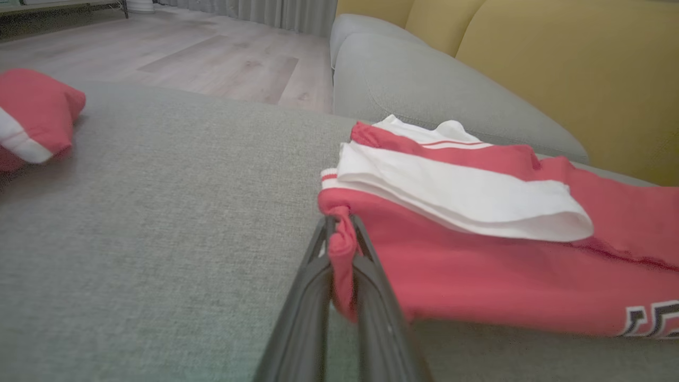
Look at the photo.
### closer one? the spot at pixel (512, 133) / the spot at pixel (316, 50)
the spot at pixel (512, 133)

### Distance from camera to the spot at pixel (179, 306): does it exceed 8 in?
no

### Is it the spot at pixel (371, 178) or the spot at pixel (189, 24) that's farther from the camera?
the spot at pixel (189, 24)

